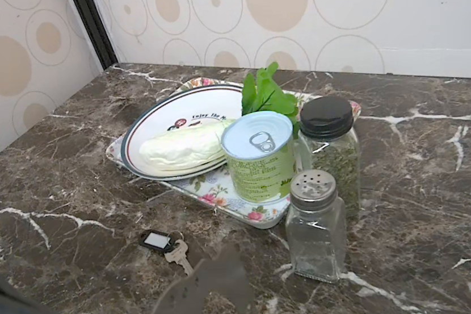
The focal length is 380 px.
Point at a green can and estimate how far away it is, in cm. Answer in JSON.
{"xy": [256, 139], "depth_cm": 39.1}
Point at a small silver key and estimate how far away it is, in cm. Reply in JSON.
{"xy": [176, 256], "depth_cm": 39.4}
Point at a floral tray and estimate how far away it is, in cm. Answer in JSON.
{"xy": [210, 189], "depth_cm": 44.9}
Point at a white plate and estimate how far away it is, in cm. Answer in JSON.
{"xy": [214, 102], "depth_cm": 56.5}
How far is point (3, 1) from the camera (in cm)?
72.3
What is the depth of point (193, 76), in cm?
69.5
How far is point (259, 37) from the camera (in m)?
0.651
